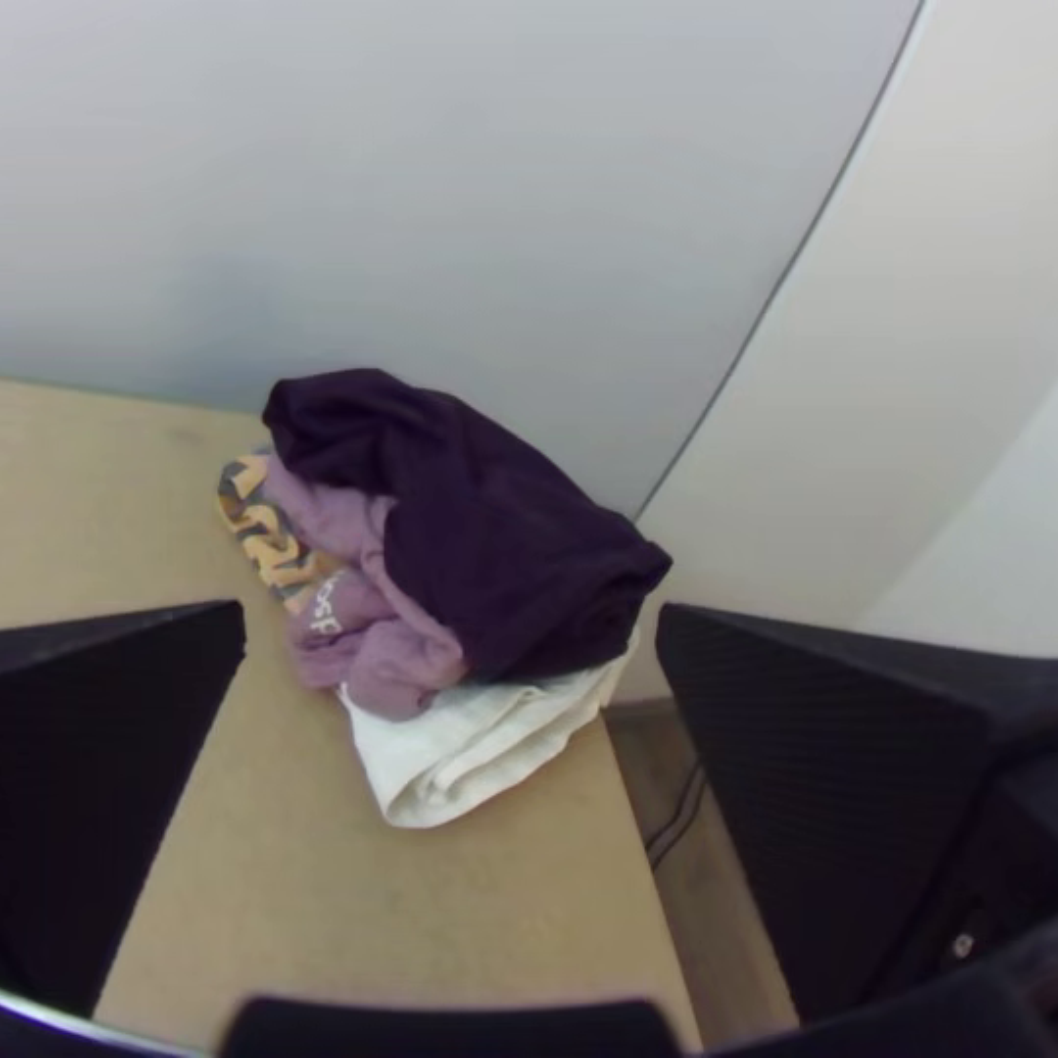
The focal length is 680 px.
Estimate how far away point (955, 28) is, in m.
0.481
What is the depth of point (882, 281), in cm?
73.0
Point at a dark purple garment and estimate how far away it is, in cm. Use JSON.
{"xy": [529, 567], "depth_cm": 34.5}
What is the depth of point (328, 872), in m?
0.319
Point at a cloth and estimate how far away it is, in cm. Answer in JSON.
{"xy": [373, 645], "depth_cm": 36.7}
